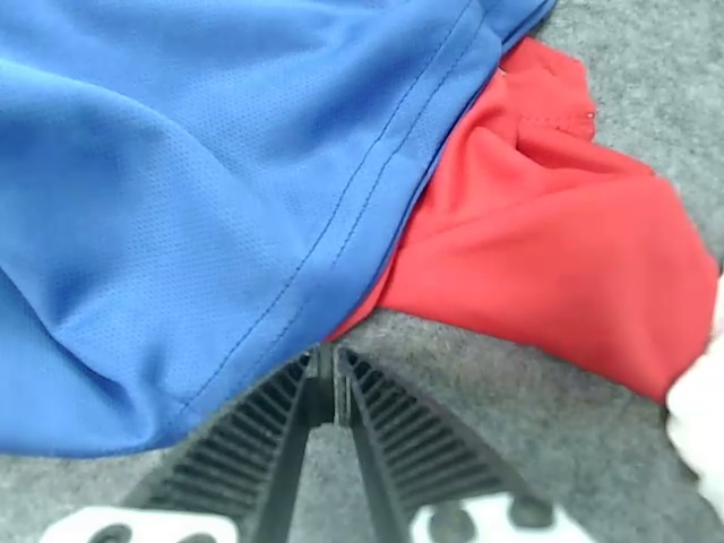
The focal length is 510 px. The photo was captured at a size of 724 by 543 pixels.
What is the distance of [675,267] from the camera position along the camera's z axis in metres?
0.15

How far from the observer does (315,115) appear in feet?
0.49

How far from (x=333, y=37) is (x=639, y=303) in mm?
118

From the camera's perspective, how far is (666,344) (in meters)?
0.15

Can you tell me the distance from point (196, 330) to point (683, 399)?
0.437 feet

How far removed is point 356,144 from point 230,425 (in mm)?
90

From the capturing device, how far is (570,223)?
5.40 inches

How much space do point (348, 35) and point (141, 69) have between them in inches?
2.40

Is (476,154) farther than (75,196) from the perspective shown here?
Yes

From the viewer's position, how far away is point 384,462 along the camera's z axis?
8.7 cm

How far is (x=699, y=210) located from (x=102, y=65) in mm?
193

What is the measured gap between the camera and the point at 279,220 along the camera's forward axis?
13.8 cm

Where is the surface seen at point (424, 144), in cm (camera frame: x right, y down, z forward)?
(2.0, -3.9, 15.5)

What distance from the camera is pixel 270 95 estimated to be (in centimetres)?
14.9

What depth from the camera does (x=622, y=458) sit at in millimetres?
152

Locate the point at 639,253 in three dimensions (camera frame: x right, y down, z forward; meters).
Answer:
(0.078, -0.005, 0.142)

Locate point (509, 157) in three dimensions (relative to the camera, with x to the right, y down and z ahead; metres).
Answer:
(0.043, -0.033, 0.145)

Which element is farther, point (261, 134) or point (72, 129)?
point (261, 134)

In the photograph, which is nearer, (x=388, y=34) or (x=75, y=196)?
(x=75, y=196)

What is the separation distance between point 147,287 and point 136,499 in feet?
0.22

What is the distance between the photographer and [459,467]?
0.276ft
